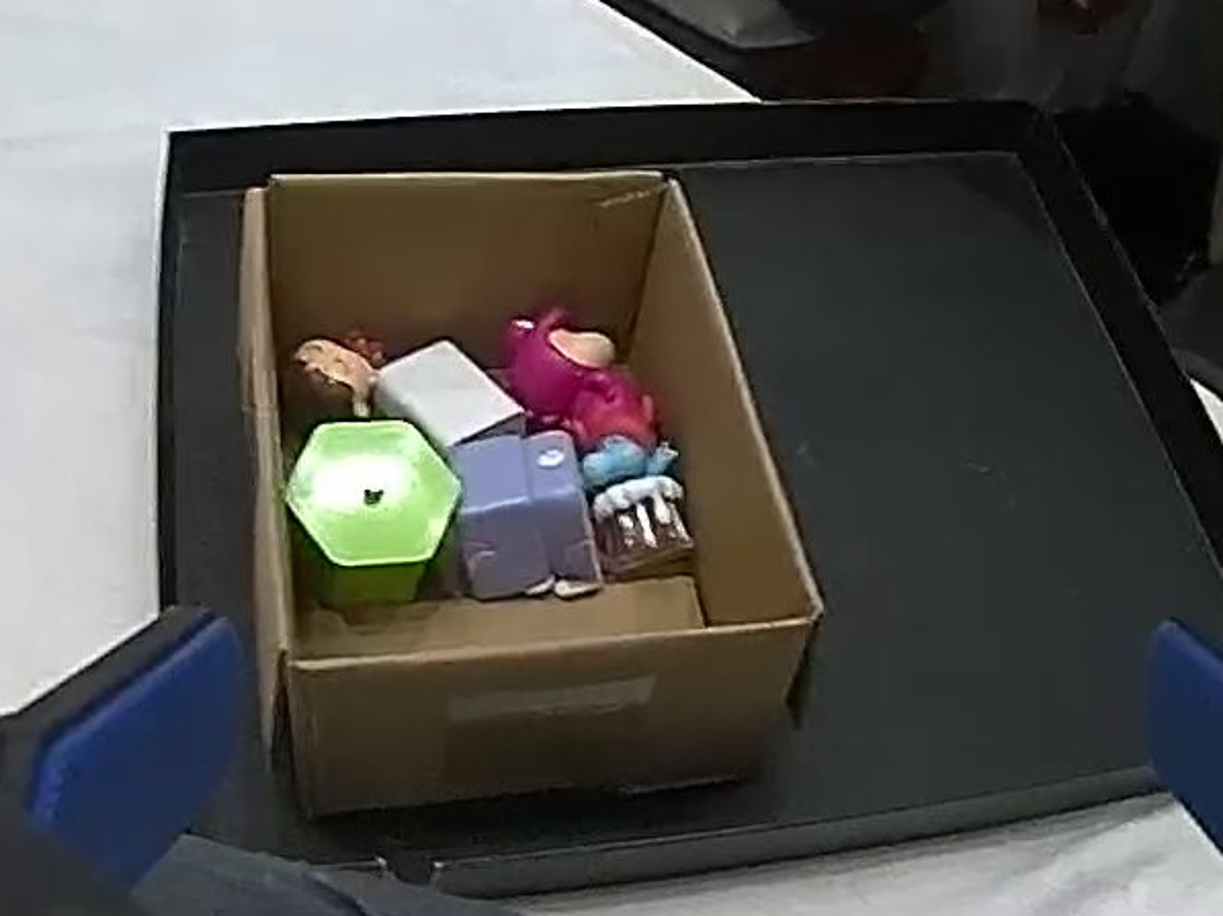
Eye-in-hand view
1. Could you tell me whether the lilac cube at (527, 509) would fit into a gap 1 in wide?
no
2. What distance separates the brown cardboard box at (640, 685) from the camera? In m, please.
0.434
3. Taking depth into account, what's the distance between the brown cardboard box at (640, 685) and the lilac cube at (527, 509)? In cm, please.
9.3
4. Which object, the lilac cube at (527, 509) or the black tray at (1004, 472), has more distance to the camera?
black tray
